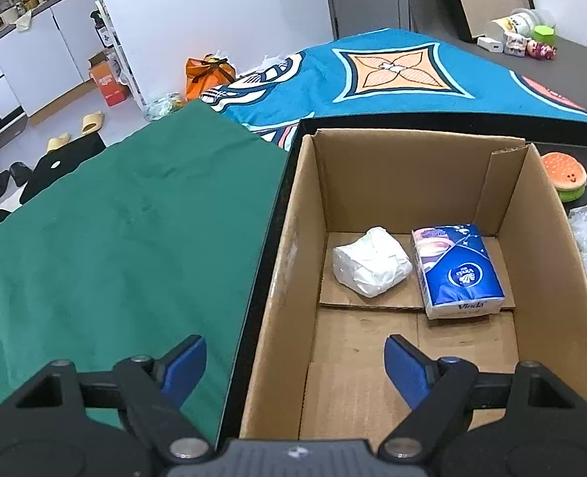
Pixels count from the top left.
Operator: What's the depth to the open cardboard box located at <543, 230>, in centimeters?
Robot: 18.1 centimeters
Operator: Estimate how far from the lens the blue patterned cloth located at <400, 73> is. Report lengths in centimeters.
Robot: 49.2 centimeters
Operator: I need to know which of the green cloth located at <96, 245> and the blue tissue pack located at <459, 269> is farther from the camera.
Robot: The green cloth
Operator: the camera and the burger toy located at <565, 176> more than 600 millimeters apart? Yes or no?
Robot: No
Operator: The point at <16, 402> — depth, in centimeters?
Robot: 6.1 centimeters
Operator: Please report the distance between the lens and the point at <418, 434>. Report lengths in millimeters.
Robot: 61 millimeters
